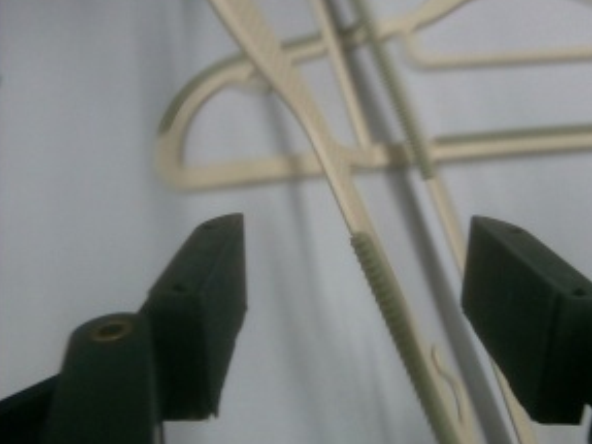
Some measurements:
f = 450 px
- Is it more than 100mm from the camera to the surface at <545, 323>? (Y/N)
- N
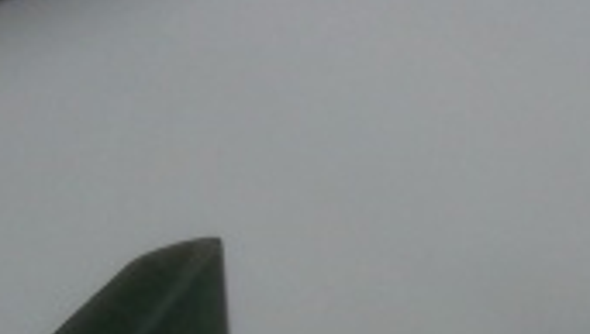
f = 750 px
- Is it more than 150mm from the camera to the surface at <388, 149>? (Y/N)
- Y
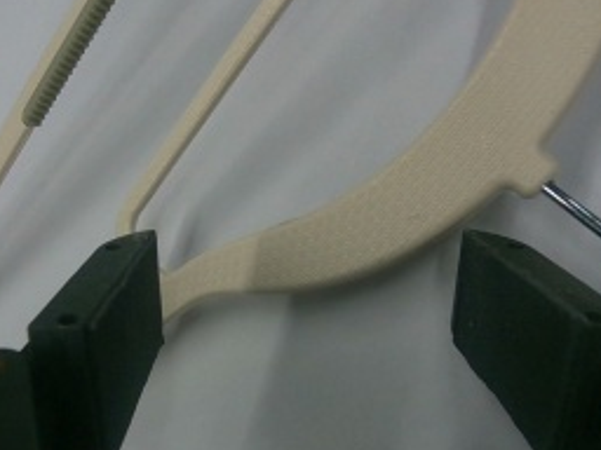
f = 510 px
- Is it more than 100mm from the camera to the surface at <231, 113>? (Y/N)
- Y
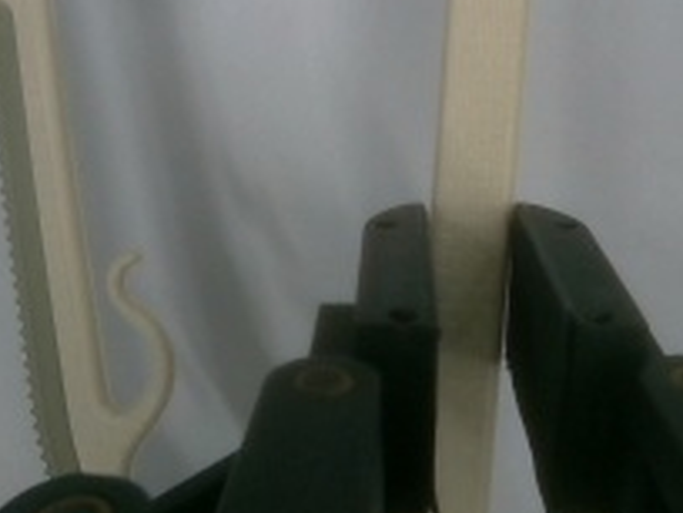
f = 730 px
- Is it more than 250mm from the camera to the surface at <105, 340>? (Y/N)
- N
